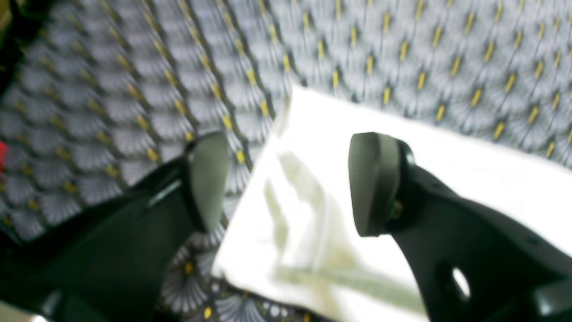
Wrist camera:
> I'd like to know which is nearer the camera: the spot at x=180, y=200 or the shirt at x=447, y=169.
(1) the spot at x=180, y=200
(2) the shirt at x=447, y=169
1
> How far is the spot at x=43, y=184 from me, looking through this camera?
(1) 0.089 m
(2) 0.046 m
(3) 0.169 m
3
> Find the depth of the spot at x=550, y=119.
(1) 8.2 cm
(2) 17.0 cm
2
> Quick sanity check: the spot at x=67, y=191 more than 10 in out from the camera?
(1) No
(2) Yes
1
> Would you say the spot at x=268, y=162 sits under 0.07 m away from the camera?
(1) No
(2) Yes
1
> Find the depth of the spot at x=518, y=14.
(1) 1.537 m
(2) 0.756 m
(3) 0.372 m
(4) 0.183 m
4
